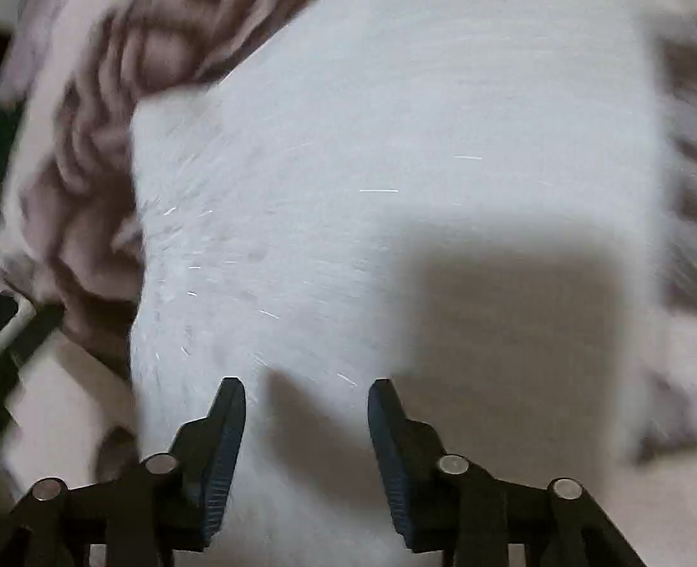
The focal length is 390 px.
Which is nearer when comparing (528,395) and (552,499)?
(552,499)

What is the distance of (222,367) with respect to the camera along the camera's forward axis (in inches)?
7.96

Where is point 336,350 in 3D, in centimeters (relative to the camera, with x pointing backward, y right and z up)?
(-17.5, -0.5, -3.0)

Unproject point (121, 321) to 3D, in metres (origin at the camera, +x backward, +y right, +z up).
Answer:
(-0.244, -0.161, -0.027)

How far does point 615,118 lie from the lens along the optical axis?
0.122 m

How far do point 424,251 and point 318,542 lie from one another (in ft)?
0.514

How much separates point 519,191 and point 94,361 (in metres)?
0.311

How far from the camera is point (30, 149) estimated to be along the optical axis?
0.349 m

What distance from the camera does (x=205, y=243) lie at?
0.212 m

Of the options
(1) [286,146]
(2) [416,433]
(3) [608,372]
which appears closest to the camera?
(2) [416,433]

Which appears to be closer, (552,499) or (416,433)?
(552,499)

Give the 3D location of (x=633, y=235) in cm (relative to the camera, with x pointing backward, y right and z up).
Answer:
(-12.3, 11.3, 1.9)

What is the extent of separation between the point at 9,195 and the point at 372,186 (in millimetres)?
501

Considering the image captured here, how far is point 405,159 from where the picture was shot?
164 millimetres

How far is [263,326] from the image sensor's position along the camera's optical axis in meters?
0.193

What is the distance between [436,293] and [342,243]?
48mm

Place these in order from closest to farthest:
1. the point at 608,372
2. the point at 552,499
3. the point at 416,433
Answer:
the point at 552,499, the point at 416,433, the point at 608,372

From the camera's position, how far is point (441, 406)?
0.153m

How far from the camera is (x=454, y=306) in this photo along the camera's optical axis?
154 mm

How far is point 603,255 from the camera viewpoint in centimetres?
12.9

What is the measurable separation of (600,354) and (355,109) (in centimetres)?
15.3

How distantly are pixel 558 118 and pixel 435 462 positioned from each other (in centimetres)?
13.9

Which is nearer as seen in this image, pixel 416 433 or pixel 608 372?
pixel 416 433
